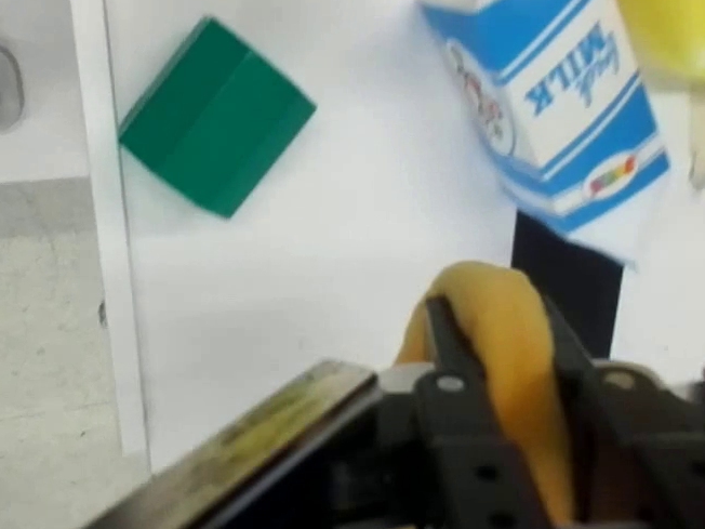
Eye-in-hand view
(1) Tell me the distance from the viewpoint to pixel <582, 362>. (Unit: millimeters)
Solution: 140 mm
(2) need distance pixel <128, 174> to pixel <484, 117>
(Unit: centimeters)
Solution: 10.7 cm
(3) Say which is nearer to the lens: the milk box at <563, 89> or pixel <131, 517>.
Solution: pixel <131, 517>
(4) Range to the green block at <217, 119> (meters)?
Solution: 0.198 m
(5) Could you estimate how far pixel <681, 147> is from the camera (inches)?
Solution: 11.5 in
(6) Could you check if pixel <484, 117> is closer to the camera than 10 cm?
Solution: no
